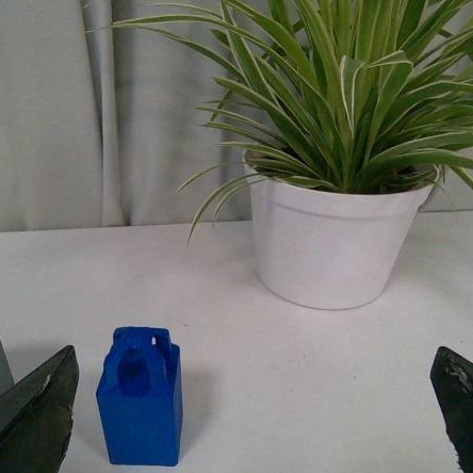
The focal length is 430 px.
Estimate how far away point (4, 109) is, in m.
0.488
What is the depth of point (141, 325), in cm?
41.0
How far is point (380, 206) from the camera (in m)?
0.345
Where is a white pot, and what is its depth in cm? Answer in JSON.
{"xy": [333, 245], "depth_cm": 37.6}
